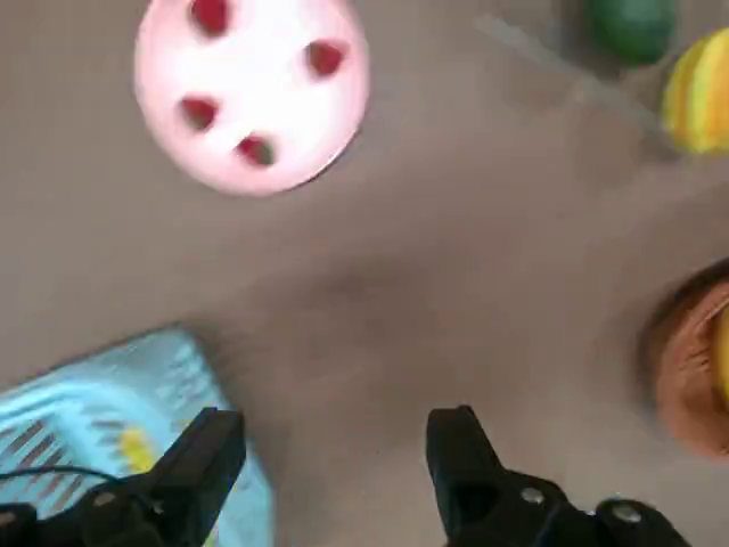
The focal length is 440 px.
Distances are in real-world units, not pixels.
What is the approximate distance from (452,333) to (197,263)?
288mm

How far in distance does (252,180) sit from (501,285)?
289 millimetres

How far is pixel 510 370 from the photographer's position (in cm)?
52.6

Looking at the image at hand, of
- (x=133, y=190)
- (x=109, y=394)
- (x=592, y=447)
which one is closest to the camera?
(x=109, y=394)

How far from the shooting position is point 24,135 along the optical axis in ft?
1.33

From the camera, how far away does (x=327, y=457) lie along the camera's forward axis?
1.748ft

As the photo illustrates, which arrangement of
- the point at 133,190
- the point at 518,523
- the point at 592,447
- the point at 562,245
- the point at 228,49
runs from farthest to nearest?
the point at 592,447, the point at 562,245, the point at 133,190, the point at 228,49, the point at 518,523

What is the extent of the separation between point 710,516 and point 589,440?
0.25 m

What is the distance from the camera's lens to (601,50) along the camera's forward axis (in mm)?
435

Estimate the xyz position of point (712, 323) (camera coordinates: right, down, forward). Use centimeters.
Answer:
(40.5, 5.3, 51.4)

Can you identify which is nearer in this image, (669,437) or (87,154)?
(87,154)

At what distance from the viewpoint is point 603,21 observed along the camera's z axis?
366 millimetres

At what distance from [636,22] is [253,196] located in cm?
36.6

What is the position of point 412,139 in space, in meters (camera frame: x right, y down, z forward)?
(0.045, -0.139, 0.441)

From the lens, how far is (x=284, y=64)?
0.40 metres

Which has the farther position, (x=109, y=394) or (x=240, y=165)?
(x=240, y=165)

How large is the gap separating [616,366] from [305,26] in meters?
0.52

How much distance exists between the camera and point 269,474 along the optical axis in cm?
53.2

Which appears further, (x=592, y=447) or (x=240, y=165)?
(x=592, y=447)

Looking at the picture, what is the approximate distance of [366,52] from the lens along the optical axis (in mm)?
415

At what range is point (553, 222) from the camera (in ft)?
1.57

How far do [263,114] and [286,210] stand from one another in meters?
0.09

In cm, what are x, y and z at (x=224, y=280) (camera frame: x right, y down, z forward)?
(-15.0, 0.3, 46.1)
